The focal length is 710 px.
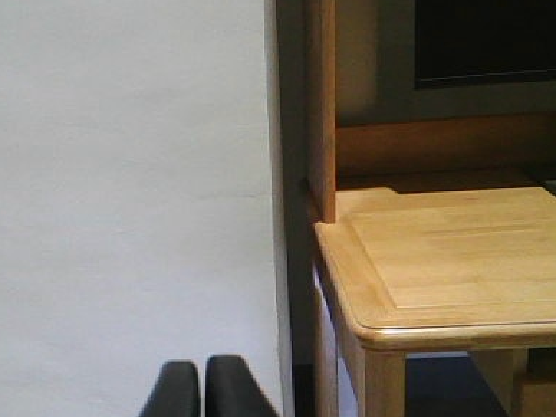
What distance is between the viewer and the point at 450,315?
0.650 m

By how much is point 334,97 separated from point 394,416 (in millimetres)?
365

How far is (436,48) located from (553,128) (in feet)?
0.927

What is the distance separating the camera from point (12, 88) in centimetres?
82.5

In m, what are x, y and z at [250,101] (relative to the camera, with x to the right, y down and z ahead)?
(-0.032, -0.127, 0.850)

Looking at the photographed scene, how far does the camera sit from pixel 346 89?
1.136m

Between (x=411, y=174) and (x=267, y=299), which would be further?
(x=411, y=174)

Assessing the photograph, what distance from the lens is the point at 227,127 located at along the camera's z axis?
0.856 metres

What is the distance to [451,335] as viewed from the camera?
0.629 m

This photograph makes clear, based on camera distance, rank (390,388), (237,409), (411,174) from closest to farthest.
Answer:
1. (237,409)
2. (390,388)
3. (411,174)

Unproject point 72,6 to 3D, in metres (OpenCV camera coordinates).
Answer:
(-0.234, -0.231, 0.805)

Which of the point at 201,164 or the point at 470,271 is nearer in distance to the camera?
the point at 470,271

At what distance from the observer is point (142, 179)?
0.866 meters

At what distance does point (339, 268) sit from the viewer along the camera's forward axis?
76.4 cm

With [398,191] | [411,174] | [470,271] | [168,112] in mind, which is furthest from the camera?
[411,174]

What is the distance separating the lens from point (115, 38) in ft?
2.684

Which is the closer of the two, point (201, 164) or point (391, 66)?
point (201, 164)

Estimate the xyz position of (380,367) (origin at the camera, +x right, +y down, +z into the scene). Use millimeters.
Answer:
(91, 144, 655)

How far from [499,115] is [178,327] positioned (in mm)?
559

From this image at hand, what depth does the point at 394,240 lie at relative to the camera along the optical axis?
2.733ft

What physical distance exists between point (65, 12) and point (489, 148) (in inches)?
25.24

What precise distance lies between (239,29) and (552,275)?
422 millimetres

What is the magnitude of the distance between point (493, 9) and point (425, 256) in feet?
1.088
